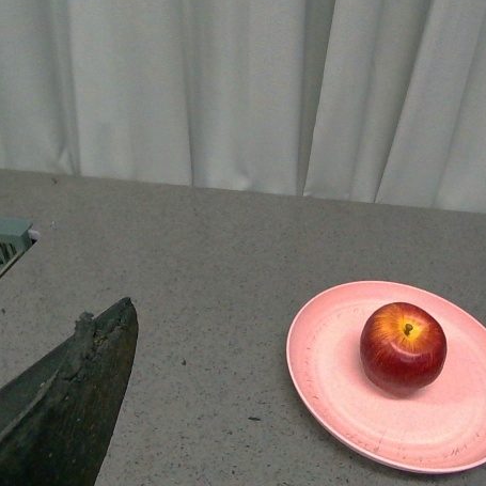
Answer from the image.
[request] The plate located at (456,424): how far in front of the fingers, along the direction the hand points? Reply in plain English.
[reply] Something like 17.2 cm.
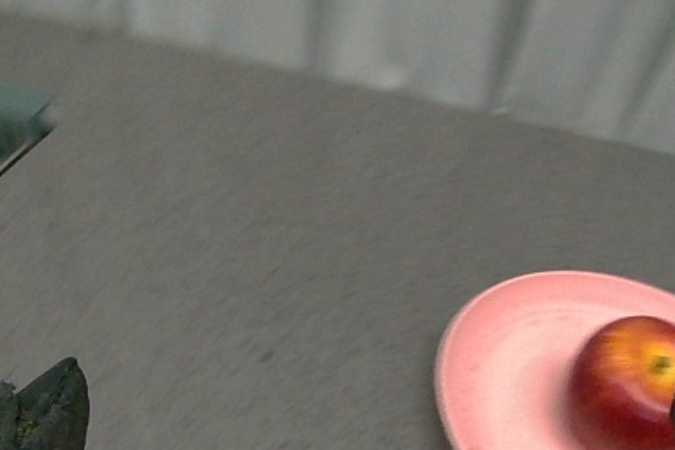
[request] The plate located at (512,438): how far in front of the fingers, along the direction the hand points? Reply in plain English.
[reply] Something like 21.9 cm.
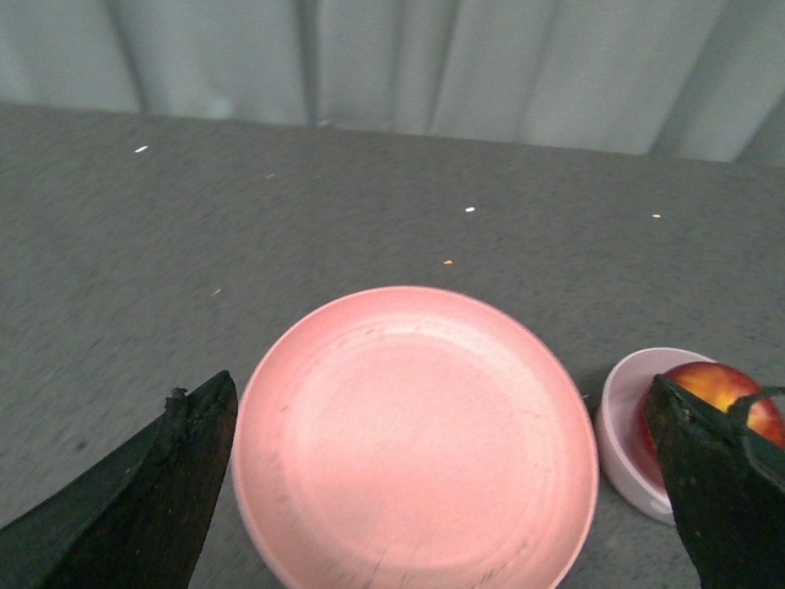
[request] The plate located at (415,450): how far in front of the fingers, along the direction the hand points? Reply in plain English.
[reply] Something like 15.0 cm.
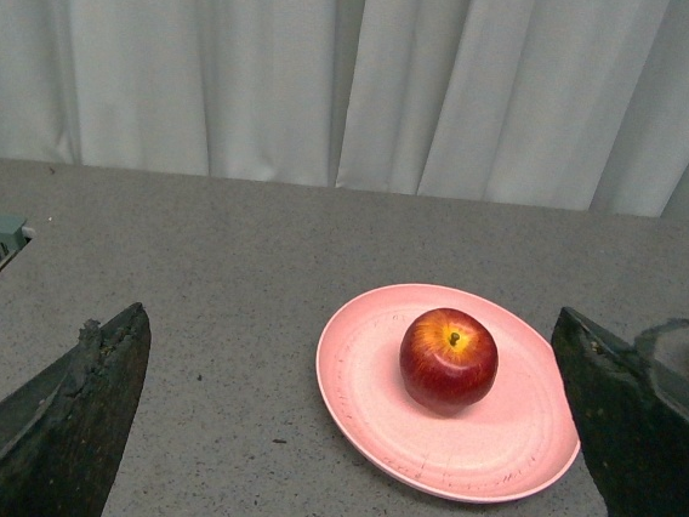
[request] The apple: how far in front of the fingers, along the direction the hand points? Reply in plain English.
[reply] Something like 21.2 cm.
